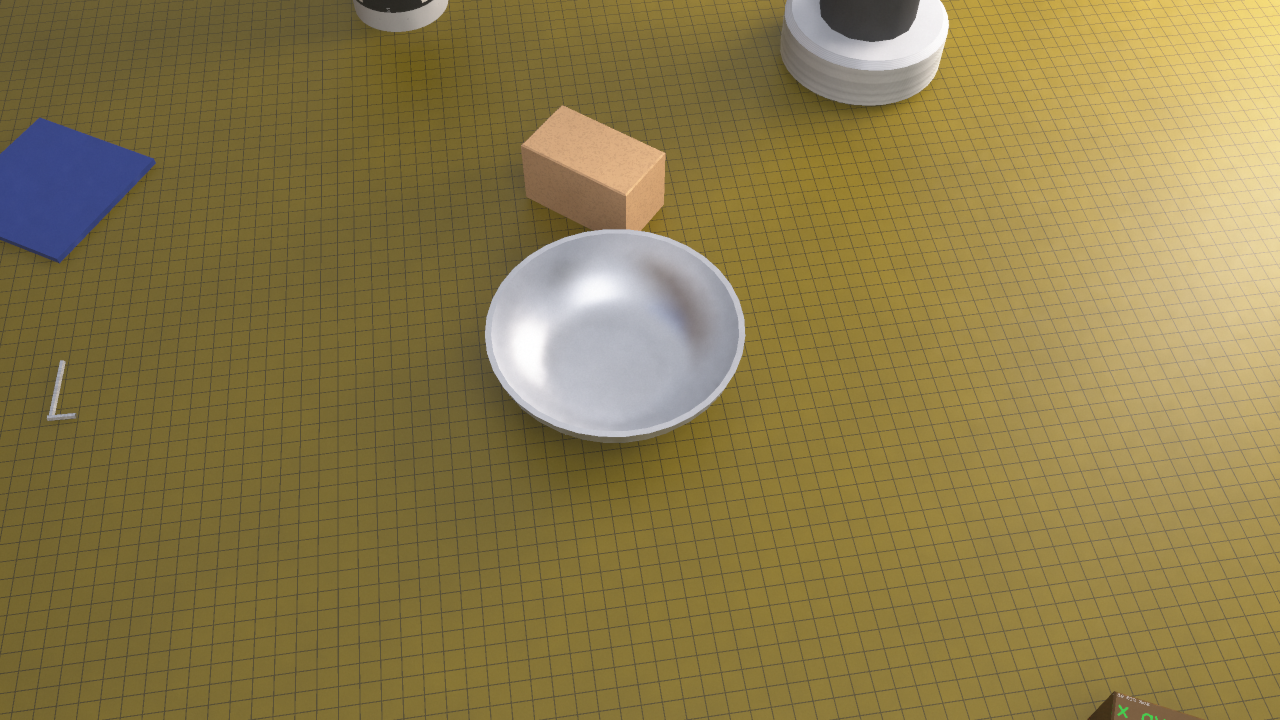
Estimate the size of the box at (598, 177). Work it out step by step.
Physical span ≈ 8.3 cm
Endpoints: (524, 143), (661, 206)
Apparent span = √((661 − 524)² + (206 − 143)²) = 151 px
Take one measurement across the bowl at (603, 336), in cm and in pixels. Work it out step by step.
Physical span ≈ 12.6 cm
Endpoints: (485, 336), (744, 336)
Apparent span = 744 − 485 = 259 px
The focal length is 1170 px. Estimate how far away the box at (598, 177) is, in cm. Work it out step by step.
Depth = focal length × physical span / apparent span = 1170 × 8.3 / 151 = 64.3 cm
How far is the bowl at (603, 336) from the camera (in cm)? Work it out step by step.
Depth = focal length × physical span / apparent span = 1170 × 12.6 / 259 = 56.9 cm
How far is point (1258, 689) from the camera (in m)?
0.50
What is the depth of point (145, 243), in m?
0.65
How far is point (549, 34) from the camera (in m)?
0.75
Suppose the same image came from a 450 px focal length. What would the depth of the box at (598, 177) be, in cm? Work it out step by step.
Depth = focal length × physical span / apparent span = 450 × 8.3 / 151 = 24.7 cm
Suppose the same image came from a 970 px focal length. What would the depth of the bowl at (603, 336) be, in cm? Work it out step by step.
Depth = focal length × physical span / apparent span = 970 × 12.6 / 259 = 47.2 cm
